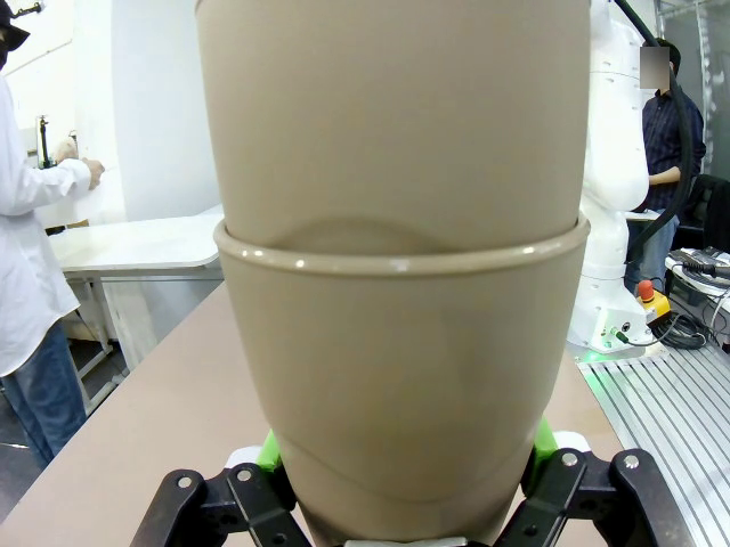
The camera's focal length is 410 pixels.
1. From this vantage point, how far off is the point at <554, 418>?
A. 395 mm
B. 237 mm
A.
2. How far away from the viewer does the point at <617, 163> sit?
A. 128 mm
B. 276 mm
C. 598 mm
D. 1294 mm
C.
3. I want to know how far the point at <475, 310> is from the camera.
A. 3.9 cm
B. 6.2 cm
B.
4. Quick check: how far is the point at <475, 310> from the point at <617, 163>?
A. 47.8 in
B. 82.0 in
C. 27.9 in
C.
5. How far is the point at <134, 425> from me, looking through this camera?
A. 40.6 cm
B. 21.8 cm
A.
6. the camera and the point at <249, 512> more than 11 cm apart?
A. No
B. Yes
A.
